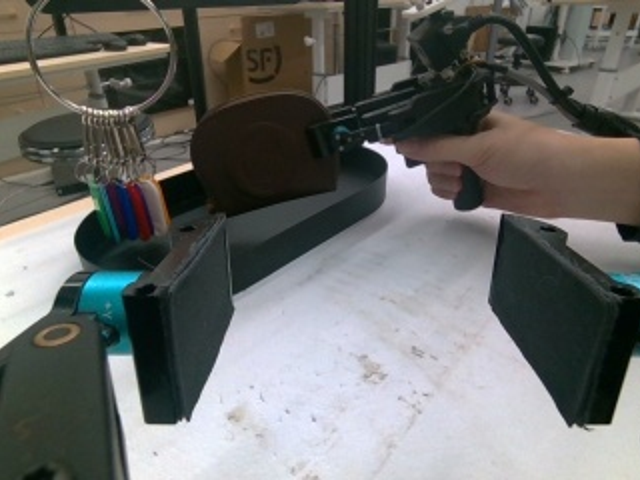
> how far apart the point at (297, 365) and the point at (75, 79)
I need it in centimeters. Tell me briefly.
Around 184.7 centimetres.
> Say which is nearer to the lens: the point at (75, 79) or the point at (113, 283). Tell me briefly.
The point at (113, 283).
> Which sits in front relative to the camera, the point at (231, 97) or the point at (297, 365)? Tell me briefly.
Closer: the point at (297, 365)
